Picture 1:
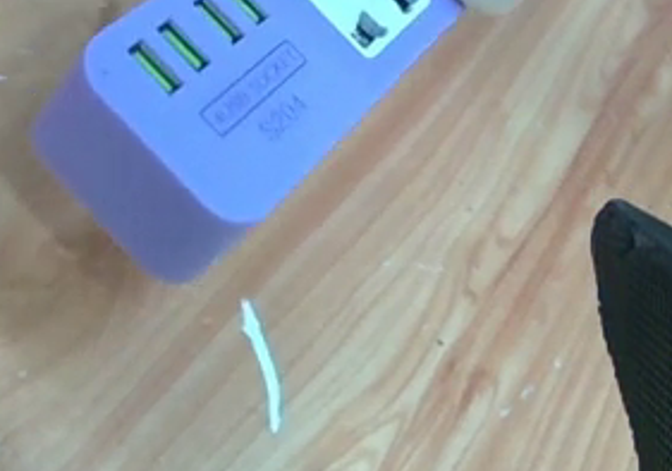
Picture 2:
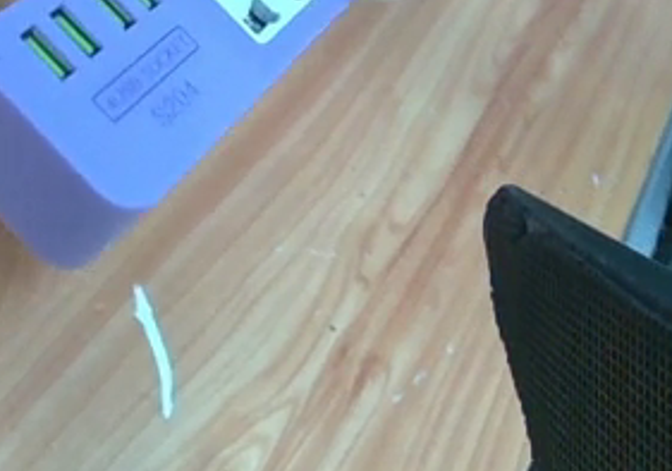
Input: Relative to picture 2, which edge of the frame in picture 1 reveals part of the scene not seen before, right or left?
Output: left
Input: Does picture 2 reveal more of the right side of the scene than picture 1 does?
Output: yes
